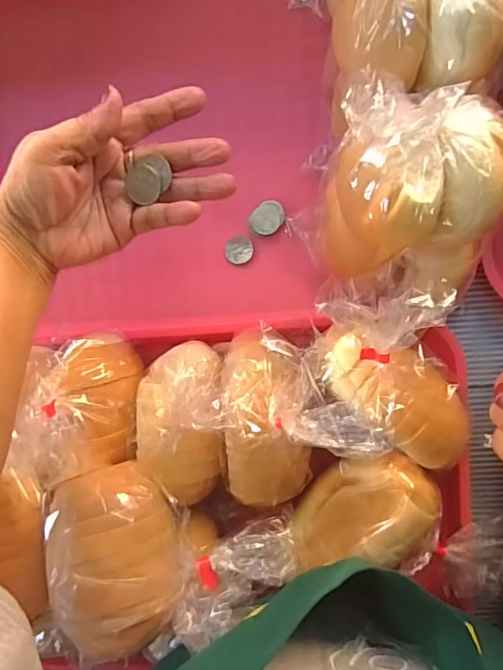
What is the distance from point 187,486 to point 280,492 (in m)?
0.07

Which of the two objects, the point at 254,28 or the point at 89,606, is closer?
the point at 89,606

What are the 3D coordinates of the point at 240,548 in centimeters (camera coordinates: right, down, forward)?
(-0.8, 15.4, 36.4)

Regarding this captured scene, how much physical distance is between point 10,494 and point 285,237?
11.35 inches

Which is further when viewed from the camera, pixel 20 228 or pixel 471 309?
pixel 471 309

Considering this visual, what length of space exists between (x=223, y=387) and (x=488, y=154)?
216 mm

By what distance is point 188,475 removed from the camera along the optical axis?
37.9 cm

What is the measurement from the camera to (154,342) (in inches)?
17.71

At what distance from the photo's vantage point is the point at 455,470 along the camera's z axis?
41.6cm

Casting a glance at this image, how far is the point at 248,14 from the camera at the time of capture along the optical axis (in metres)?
0.47

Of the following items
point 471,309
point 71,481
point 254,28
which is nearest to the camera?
point 71,481

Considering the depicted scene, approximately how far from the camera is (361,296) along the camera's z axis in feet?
1.10

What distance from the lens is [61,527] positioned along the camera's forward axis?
333mm

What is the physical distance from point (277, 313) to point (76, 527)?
0.23 metres

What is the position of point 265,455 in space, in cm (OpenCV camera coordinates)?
(1.0, 8.5, 35.9)

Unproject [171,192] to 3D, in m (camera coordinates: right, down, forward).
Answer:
(-0.053, -0.093, 0.356)

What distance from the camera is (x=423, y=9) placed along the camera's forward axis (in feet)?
1.02

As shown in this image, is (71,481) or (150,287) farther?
(150,287)

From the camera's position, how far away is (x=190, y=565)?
355 millimetres

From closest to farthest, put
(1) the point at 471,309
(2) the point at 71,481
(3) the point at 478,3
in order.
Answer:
(3) the point at 478,3 → (2) the point at 71,481 → (1) the point at 471,309

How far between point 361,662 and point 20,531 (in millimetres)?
241

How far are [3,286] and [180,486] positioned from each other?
0.18 m

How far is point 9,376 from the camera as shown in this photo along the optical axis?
31.6 centimetres
